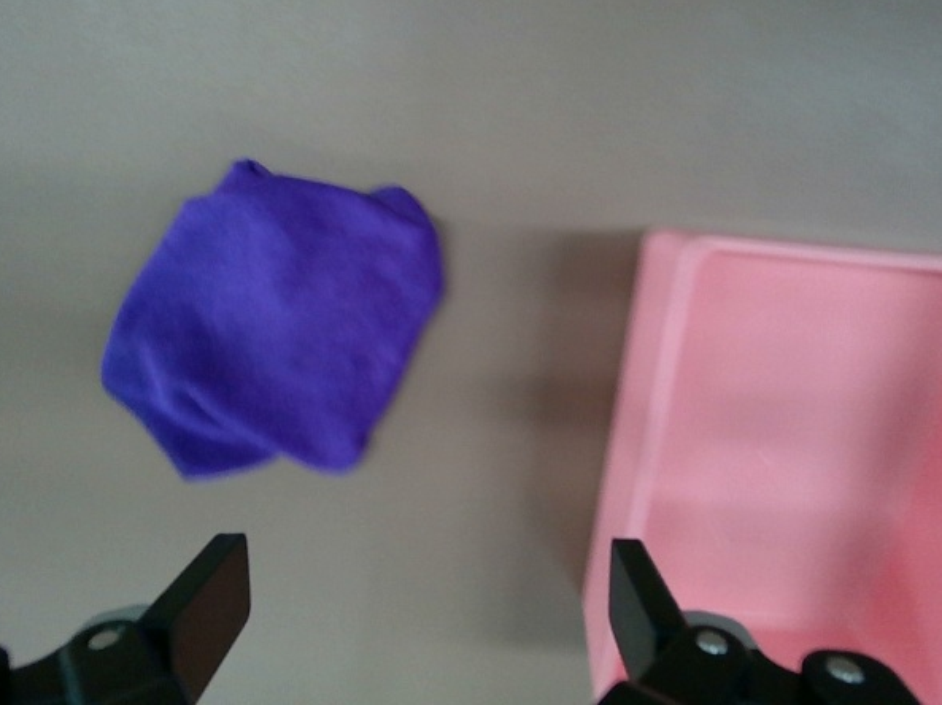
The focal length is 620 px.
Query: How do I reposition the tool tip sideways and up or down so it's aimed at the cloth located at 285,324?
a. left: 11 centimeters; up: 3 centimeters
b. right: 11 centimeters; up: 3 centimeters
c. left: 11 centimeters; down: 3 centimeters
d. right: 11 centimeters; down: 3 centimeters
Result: a.
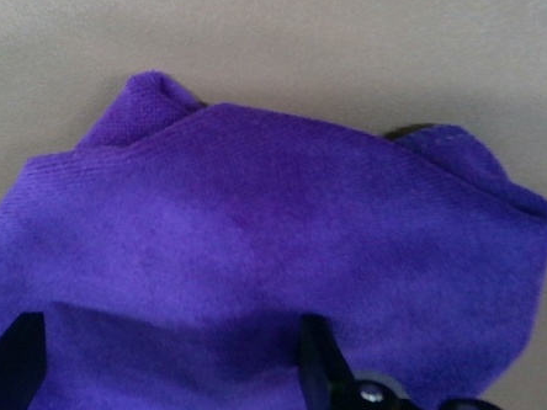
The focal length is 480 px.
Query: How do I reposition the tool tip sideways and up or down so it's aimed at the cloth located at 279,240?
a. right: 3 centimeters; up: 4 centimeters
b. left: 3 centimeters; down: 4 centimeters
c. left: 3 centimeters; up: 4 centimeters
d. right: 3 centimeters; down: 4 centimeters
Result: a.
